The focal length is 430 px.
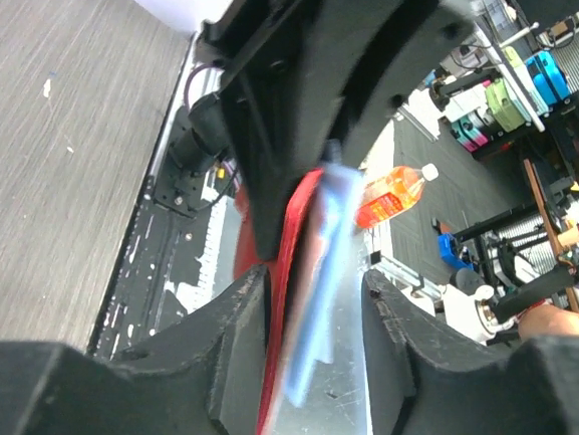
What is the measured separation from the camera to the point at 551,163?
4.689 meters

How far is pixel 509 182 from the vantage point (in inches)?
222.97

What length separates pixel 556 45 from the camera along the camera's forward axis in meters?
4.464

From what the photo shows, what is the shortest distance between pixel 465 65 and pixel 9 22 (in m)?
0.885

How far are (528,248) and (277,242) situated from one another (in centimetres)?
428.7

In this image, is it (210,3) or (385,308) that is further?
(210,3)

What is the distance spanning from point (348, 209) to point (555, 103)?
17.180 feet

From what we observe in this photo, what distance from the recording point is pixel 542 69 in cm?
427.3

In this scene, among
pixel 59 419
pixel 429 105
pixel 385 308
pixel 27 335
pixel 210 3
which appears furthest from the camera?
pixel 429 105

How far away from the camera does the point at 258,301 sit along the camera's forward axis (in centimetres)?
11.8

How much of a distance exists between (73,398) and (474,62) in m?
1.125

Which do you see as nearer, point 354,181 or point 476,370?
point 476,370

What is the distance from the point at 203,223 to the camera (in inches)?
26.08

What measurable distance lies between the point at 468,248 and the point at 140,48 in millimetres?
3538

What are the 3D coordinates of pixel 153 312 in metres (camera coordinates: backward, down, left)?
(-0.548, 0.118, 0.167)

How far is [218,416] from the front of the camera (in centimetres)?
7.4

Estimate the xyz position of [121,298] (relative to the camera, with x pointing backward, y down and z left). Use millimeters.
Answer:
(-528, 97, 198)

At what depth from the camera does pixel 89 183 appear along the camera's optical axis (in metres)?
0.565

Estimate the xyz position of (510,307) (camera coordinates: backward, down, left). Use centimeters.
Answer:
(-96.3, 20.9, -51.1)

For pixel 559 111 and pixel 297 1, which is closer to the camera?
pixel 297 1

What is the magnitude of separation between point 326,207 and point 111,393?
0.112 meters

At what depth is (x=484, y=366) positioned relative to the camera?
4.1 cm

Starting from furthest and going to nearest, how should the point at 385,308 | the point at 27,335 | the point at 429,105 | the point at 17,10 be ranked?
the point at 429,105 > the point at 17,10 > the point at 27,335 > the point at 385,308
